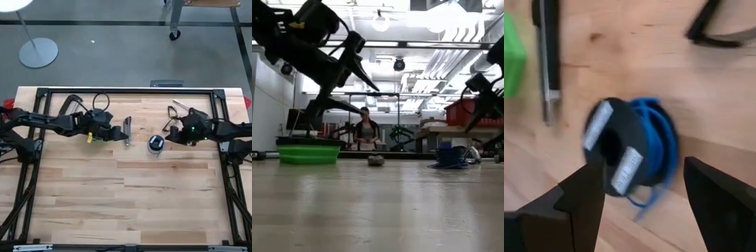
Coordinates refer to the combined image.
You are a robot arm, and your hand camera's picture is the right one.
What's the approach-axis offset to the spool at (628, 154) from the fingertips? I need it in centimeters. 3
